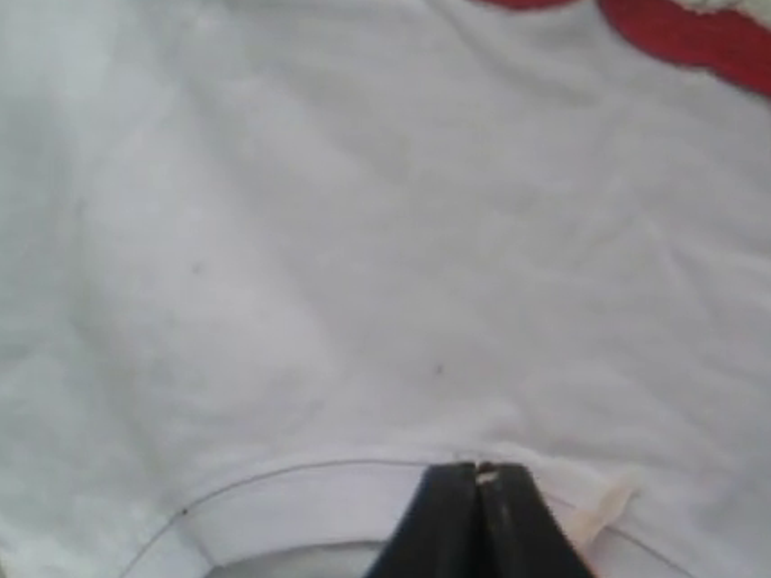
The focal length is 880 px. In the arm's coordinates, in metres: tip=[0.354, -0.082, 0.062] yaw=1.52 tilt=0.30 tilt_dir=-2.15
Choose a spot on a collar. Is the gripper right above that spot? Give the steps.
Collar: pixel (260, 515)
Spot straight below the gripper: (572, 364)
Error right in the image ≈ -0.077 m
Error up in the image ≈ -0.044 m
Image right, in the arm's axes = (cos(yaw), sin(yaw)) = (cos(1.52), sin(1.52)) = (0.051, 0.999)
Image up, in the arm's axes = (-sin(yaw), cos(yaw)) = (-0.999, 0.051)
Move = error right × image right + error up × image up = -0.077 × (0.051, 0.999) + (-0.044) × (-0.999, 0.051) = (0.040, -0.079) m
New position = tip + move = (0.354, -0.082) + (0.040, -0.079) = (0.394, -0.161) m
Length of the move = √(0.040² + (-0.079)²) = 0.089 m
Lined up (within 0.02 m)? 0.089 ≥ 0.02, so no
